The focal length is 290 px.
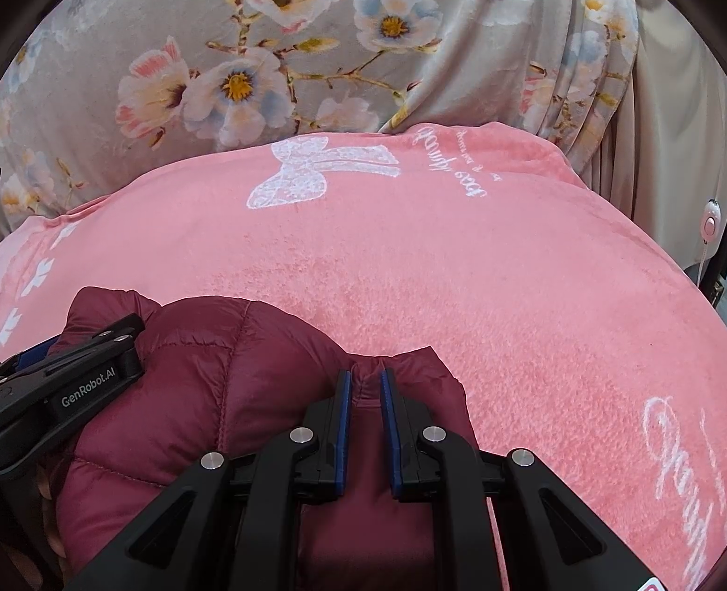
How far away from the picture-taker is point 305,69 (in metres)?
0.409

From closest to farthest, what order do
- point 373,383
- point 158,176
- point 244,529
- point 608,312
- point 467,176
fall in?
point 244,529 → point 373,383 → point 608,312 → point 467,176 → point 158,176

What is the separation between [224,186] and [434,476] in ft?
1.469

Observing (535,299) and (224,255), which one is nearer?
(535,299)

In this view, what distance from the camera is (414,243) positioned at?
0.837 ft

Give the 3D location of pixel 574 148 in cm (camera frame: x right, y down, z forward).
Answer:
(49.3, -35.1, 47.8)

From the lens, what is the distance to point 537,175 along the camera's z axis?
1.403 feet

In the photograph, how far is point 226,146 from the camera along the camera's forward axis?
49.7 centimetres

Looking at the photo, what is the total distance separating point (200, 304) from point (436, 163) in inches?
17.68

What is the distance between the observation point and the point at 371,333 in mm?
181

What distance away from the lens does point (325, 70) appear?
41.8 centimetres

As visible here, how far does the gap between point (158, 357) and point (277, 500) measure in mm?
91

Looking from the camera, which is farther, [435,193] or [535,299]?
[435,193]

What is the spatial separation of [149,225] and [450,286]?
40.7cm

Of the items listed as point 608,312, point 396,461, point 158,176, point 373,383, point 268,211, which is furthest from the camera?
point 158,176

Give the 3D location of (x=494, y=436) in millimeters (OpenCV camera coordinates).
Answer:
(65, 69, 120)

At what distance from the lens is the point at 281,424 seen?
0.095 metres

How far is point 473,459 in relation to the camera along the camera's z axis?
62 mm

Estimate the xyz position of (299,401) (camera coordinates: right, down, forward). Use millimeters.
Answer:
(-24, 40, 103)

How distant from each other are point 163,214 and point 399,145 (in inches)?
16.78

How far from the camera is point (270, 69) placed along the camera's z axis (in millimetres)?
390

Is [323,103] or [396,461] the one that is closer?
[396,461]

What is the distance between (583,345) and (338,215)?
25.7 centimetres
